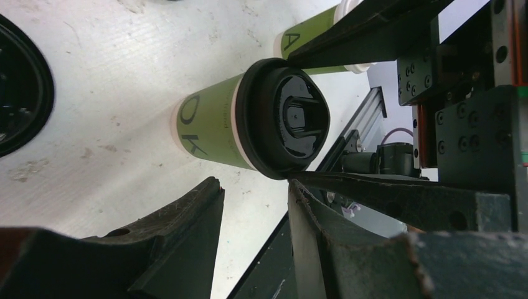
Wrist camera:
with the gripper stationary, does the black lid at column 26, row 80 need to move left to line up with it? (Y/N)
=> N
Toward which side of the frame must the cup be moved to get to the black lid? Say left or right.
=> left
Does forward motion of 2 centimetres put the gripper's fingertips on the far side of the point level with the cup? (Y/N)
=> N
